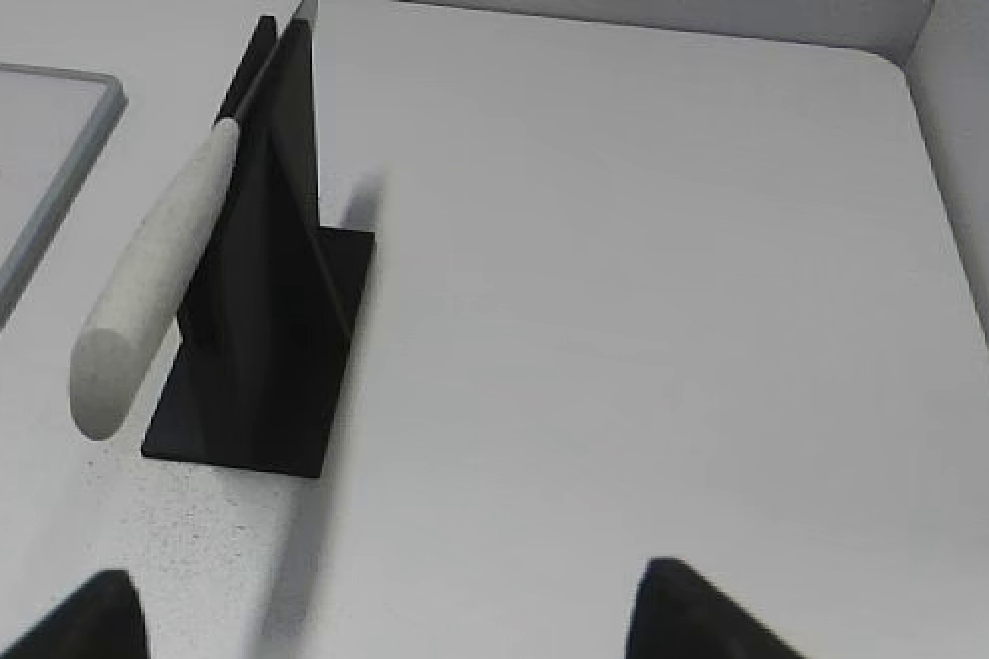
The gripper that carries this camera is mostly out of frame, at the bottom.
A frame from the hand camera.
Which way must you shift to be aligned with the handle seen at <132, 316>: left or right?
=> left
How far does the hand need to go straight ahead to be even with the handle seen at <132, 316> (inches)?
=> 6.2in
